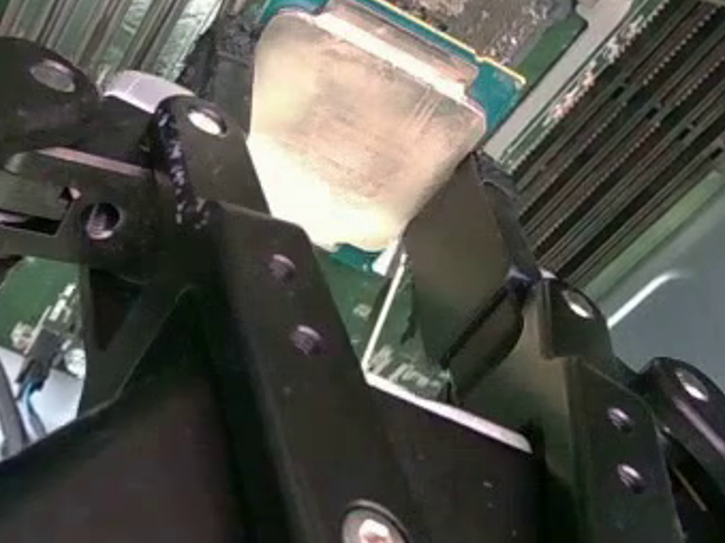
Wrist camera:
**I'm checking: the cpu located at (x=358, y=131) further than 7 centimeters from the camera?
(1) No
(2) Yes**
(2)

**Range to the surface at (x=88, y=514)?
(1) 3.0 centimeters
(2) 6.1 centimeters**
(2)

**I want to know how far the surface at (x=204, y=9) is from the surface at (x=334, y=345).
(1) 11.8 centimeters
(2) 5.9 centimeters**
(1)

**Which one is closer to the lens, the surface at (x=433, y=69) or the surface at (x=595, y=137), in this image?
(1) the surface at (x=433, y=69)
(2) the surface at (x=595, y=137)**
(1)

